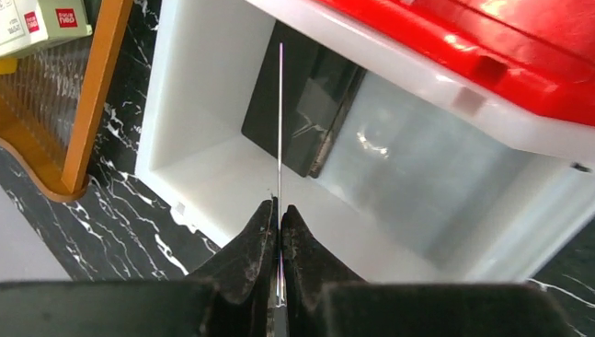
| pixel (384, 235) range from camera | 0.232 m |
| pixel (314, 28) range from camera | 0.130 m |
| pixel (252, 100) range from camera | 0.242 m |
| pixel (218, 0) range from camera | 0.166 m |
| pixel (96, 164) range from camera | 0.377 m |
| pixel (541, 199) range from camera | 0.143 m |
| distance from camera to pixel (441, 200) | 0.208 m |
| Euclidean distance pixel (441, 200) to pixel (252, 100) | 0.122 m |
